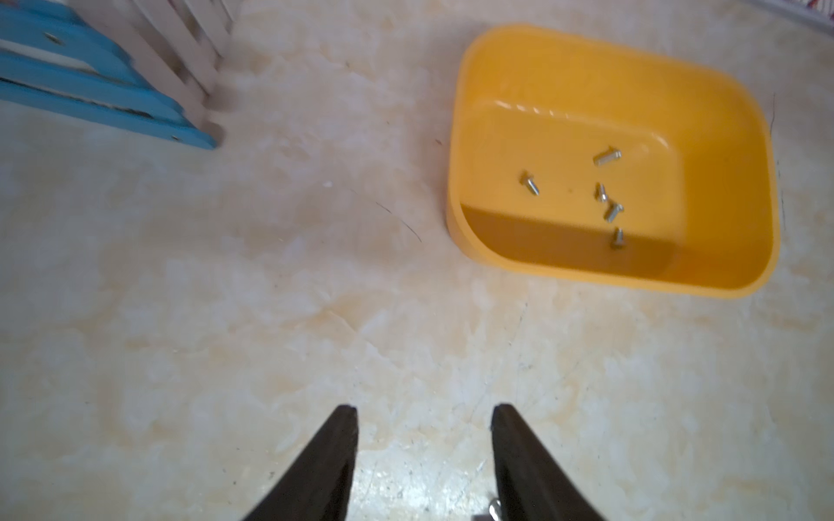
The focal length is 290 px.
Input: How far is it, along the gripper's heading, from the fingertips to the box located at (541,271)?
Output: 95 mm.
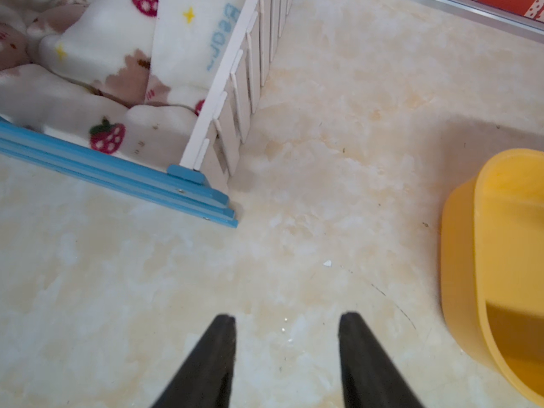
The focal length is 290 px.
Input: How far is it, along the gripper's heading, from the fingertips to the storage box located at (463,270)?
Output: 92 mm.
